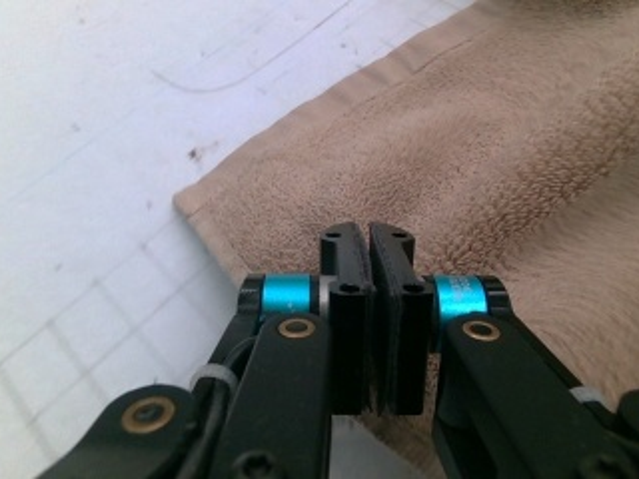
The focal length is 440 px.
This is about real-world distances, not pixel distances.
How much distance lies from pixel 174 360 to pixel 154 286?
2.8 centimetres

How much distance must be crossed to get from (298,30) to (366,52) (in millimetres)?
35

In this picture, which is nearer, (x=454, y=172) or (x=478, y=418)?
(x=478, y=418)

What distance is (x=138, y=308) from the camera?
14.7 cm

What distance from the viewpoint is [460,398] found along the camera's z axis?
68mm

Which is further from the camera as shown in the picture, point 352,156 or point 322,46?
point 322,46

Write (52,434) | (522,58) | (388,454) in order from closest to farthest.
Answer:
(388,454), (52,434), (522,58)

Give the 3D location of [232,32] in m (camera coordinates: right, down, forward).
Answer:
(-0.041, -0.098, 0.206)

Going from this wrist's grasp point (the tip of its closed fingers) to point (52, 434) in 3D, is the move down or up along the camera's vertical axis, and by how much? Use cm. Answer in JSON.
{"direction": "down", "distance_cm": 5.1}

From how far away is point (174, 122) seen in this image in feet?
0.601

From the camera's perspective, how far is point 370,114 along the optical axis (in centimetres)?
17.7

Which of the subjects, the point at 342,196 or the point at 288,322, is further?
the point at 342,196

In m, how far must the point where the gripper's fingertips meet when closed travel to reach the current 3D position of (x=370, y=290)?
0.028

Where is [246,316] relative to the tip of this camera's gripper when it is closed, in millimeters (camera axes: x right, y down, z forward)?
(-24, 7, -29)

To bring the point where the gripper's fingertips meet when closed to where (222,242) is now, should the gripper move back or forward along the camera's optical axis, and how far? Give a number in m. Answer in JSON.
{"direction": "forward", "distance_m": 0.034}

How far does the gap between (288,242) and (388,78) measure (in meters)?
0.093

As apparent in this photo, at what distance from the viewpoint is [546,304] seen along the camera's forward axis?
4.55 inches

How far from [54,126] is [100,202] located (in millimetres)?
49

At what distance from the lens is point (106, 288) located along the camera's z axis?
15.1 cm

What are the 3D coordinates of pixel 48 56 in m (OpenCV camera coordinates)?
(-0.130, -0.088, 0.207)

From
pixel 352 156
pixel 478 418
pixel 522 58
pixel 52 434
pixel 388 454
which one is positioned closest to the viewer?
pixel 478 418

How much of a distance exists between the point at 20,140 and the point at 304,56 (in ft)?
0.419

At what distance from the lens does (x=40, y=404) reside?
0.135 m

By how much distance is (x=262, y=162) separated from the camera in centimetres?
16.7

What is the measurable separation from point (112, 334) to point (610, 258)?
6.15 inches

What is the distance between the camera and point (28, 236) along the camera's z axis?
0.163 metres

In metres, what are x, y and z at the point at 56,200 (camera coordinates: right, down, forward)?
(-0.103, -0.015, 0.169)
